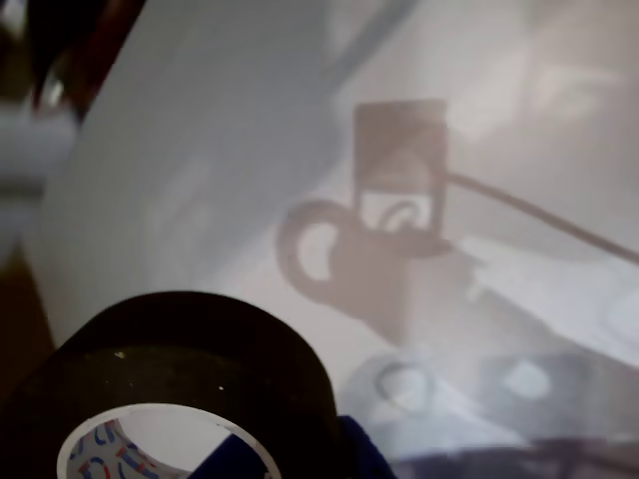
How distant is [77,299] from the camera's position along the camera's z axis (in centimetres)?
40.0

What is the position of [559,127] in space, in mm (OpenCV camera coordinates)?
(107, -52, 153)

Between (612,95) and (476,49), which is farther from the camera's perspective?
(476,49)

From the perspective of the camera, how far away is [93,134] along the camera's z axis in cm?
35.5

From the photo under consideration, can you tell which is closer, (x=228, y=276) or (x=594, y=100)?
(x=594, y=100)

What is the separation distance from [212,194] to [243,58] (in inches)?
3.94

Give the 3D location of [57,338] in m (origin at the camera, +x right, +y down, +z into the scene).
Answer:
(-0.329, 0.120, 0.438)

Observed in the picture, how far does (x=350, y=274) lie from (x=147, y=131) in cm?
22.8

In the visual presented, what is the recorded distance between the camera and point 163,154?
29.8 cm

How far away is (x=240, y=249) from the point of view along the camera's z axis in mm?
260

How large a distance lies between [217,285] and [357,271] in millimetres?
125

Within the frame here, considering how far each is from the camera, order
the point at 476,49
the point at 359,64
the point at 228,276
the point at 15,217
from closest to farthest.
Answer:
the point at 476,49
the point at 359,64
the point at 228,276
the point at 15,217

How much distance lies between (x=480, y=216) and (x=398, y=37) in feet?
0.345

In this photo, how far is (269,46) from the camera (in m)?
0.233

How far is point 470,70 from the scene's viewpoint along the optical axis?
0.557 ft

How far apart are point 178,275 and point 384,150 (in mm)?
207

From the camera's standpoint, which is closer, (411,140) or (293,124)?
(411,140)

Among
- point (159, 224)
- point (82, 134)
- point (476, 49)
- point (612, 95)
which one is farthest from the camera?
point (82, 134)

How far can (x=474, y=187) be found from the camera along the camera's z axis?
0.174 meters

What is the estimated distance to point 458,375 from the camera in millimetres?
186

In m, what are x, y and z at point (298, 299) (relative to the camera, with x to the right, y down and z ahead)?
(-0.013, 0.038, 0.238)

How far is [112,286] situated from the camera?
1.181ft

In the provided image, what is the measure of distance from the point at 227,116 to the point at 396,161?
137mm
